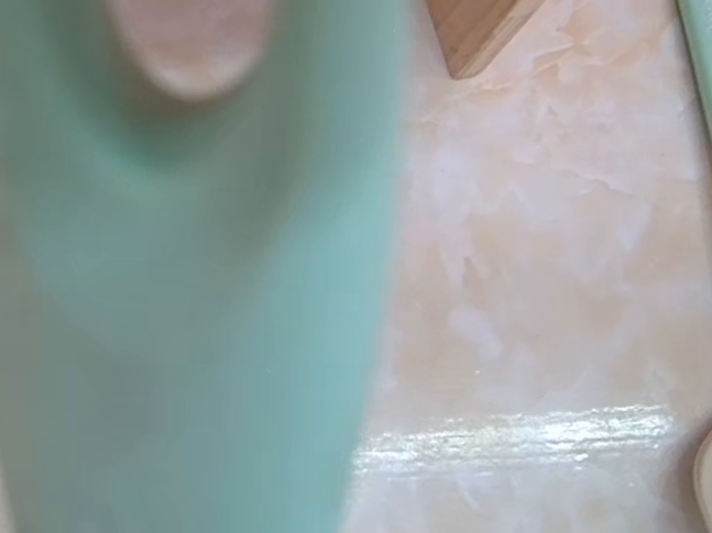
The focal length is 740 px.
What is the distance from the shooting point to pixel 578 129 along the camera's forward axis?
1.255ft

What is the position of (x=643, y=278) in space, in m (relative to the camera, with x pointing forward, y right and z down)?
(0.375, 0.121, 0.003)

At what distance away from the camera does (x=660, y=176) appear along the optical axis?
0.386 meters

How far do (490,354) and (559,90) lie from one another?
0.126 metres

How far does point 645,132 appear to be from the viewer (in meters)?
0.390

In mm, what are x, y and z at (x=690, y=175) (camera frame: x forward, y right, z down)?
(390, 147, -42)

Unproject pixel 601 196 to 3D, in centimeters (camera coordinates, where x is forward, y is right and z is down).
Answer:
(37.8, 10.7, -3.2)

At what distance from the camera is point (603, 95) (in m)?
0.389

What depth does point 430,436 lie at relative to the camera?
339 mm

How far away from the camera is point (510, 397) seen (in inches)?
13.79

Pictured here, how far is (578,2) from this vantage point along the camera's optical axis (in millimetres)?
396

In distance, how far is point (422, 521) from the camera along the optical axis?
1.088ft

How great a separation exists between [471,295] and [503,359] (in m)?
0.029

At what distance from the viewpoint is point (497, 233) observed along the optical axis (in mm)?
363
